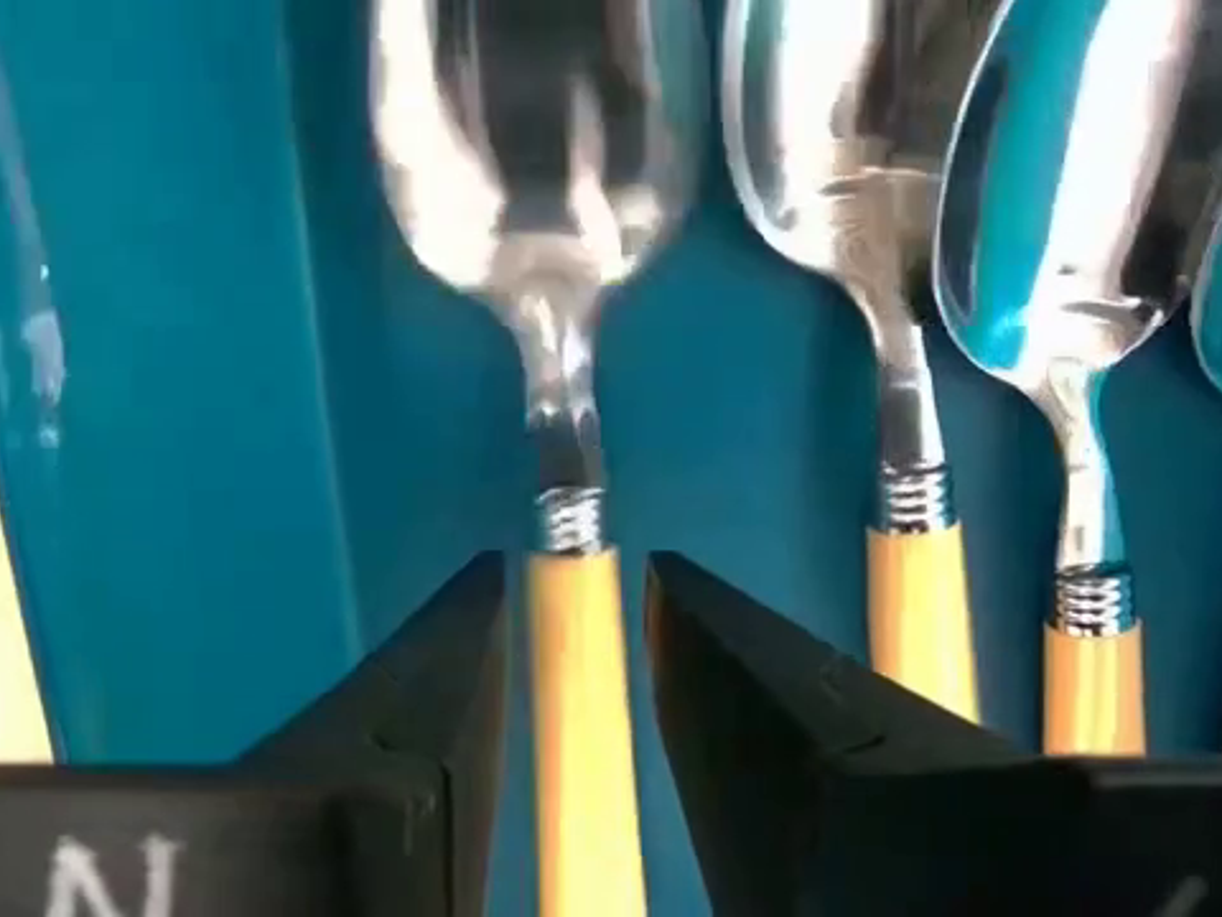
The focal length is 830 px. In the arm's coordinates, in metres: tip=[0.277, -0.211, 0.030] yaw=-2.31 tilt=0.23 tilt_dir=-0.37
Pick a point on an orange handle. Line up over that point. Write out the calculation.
Orange handle: at (922, 658)
Going straight down, the gripper lands at: (595, 593)
Offset right in the picture ≈ 0.046 m
Offset up in the picture ≈ -0.011 m
Picture right, in the arm's axes = (cos(yaw), sin(yaw)) = (cos(-2.31), sin(-2.31)) = (-0.674, -0.739)
Picture up, in the arm's axes = (-sin(yaw), cos(yaw)) = (0.739, -0.674)
Move = offset right × picture right + offset up × picture up = 0.046 × (-0.674, -0.739) + (-0.011) × (0.739, -0.674) = (-0.039, -0.027) m
New position = tip + move = (0.277, -0.211) + (-0.039, -0.027) = (0.238, -0.238) m
Length of the move = √((-0.039)² + (-0.027)²) = 0.047 m
Lined up already (within 0.02 m)? 0.047 ≥ 0.02, so no
